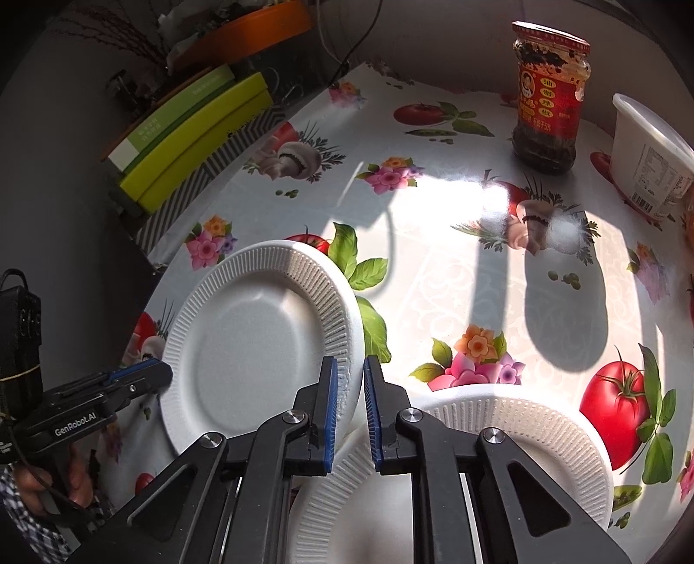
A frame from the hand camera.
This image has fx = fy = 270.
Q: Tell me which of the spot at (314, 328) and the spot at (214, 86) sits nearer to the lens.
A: The spot at (314, 328).
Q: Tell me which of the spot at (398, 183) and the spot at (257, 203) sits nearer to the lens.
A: The spot at (398, 183).
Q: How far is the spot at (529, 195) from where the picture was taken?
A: Approximately 16.4 cm.
